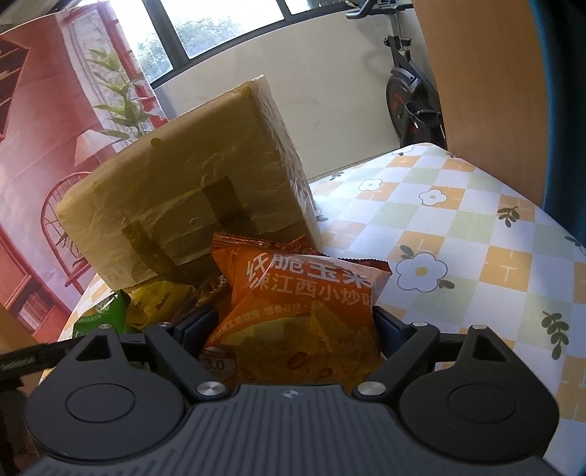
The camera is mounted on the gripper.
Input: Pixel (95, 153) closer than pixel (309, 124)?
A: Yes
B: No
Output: A
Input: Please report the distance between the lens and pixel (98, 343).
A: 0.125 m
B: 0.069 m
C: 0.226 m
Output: B
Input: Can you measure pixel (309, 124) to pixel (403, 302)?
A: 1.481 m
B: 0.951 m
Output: A
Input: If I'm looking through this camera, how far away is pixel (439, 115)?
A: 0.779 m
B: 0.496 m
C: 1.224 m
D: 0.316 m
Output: A
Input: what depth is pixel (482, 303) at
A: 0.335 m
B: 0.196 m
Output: B
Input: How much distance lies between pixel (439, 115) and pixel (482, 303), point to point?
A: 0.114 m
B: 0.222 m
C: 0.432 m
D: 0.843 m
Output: D
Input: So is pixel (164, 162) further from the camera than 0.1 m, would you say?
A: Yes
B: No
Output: A
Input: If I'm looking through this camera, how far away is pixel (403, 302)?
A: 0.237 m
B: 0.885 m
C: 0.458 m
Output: A
